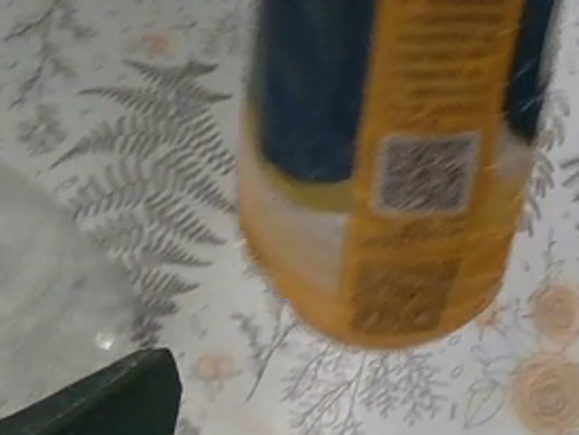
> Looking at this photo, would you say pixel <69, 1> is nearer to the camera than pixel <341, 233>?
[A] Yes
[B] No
[B] No
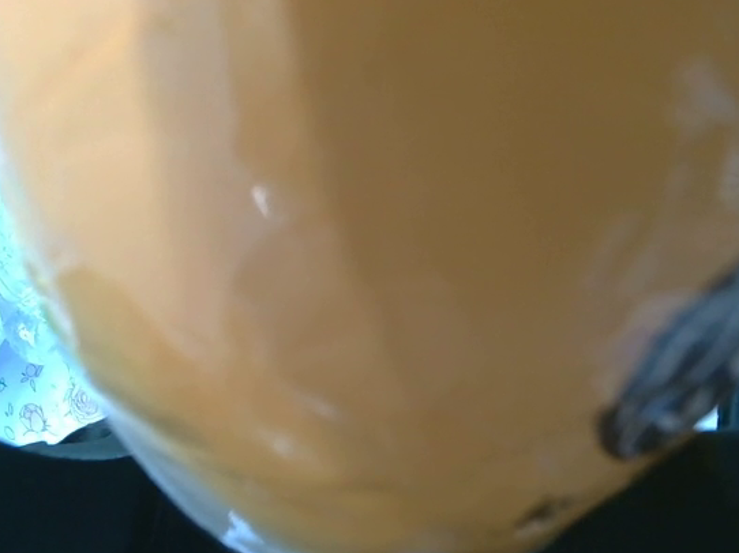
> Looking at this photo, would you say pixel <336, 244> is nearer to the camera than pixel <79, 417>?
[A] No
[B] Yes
[B] Yes
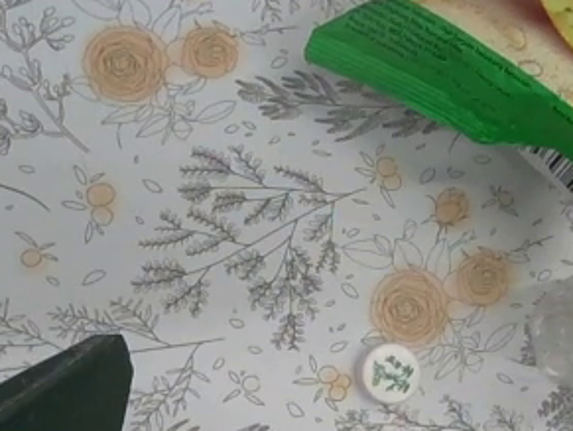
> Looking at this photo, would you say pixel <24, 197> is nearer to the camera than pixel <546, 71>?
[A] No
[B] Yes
[A] No
